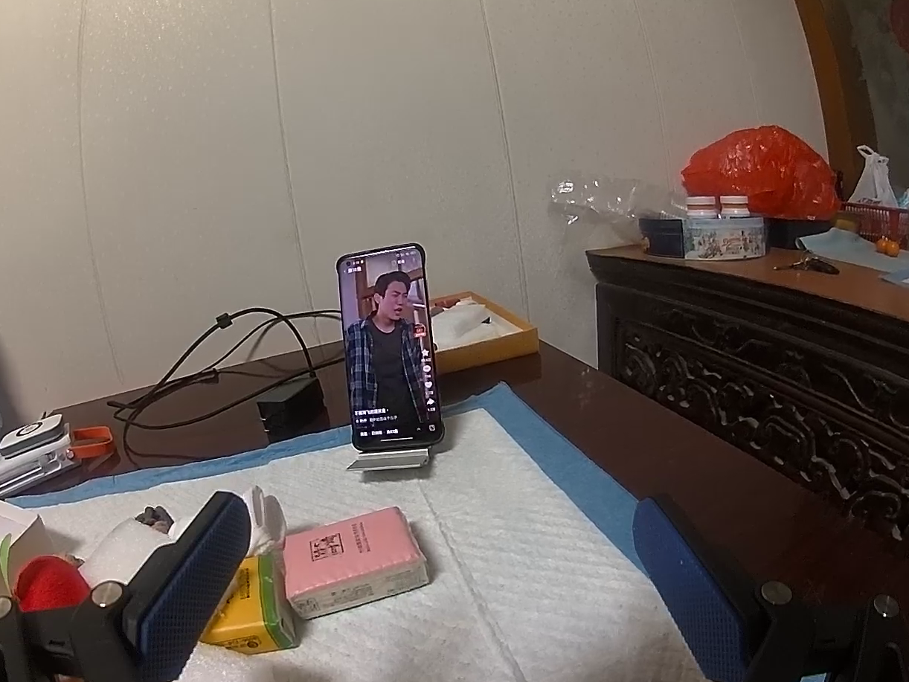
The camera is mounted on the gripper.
Input: If this image were a map with north pointing down, which of the phone or the pink tissue pack would lie further north?
Output: The pink tissue pack.
Input: If the photo were read like a map with north at the top, which of the pink tissue pack or the phone would be further south?
Output: The pink tissue pack.
Input: To focus on the pink tissue pack instead of the phone, should a photographer set the lens nearer or farther?
Output: Nearer.
